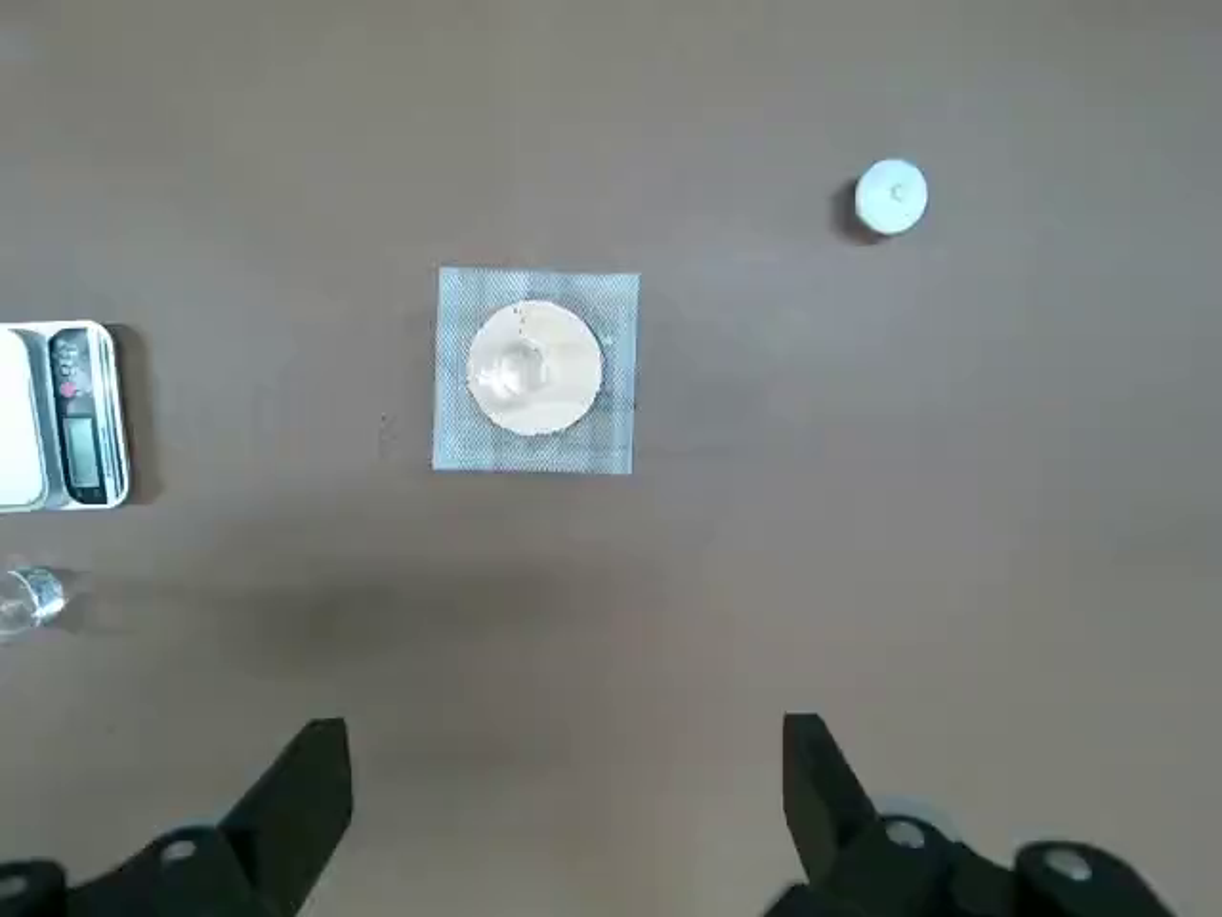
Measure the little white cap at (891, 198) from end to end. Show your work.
True size ≈ 5.3 cm
Opposite edges: (891, 159), (891, 234)
Apparent size = 234 - 159 = 75 px
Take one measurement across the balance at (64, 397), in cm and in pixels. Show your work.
True size ≈ 14.8 cm
Opposite edges: (64, 321), (64, 509)
Apparent size = 509 - 321 = 188 px
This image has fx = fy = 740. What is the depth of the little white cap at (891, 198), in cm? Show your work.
Distance from the camera = focal length * true size / apparent size = 740 * 5.3 / 75 = 52.3 cm
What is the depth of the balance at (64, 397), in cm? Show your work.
Distance from the camera = focal length * true size / apparent size = 740 * 14.8 / 188 = 58.3 cm
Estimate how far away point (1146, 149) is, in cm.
55.6
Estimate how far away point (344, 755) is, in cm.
13.7
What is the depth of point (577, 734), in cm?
61.9
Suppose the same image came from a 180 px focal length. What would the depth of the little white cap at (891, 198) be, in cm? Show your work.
Distance from the camera = focal length * true size / apparent size = 180 * 5.3 / 75 = 12.7 cm
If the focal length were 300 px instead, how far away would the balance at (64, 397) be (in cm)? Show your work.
Distance from the camera = focal length * true size / apparent size = 300 * 14.8 / 188 = 23.6 cm
